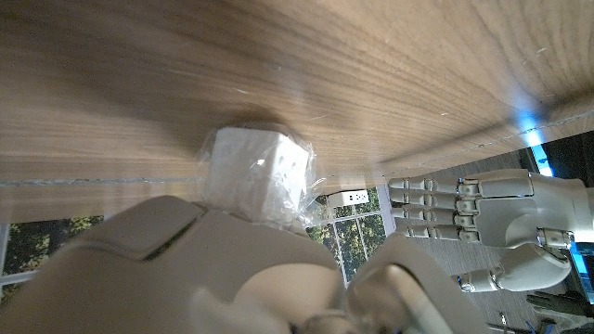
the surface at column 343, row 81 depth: 0.08 m.
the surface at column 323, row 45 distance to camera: 0.06 m.
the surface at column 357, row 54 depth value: 0.07 m.
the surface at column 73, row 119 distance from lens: 0.07 m.
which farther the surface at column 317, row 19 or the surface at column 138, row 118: The surface at column 138, row 118.
